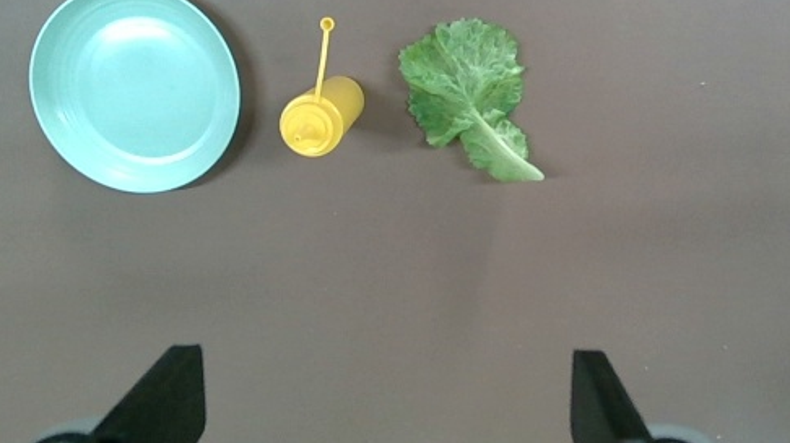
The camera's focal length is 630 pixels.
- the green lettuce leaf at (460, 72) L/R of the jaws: right
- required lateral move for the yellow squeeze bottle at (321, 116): left
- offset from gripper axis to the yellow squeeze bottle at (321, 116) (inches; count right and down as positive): [-2.7, -1.5]
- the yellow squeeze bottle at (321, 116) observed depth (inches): 18.2
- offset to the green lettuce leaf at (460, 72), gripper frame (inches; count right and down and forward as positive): [1.5, -2.7, 17.1]
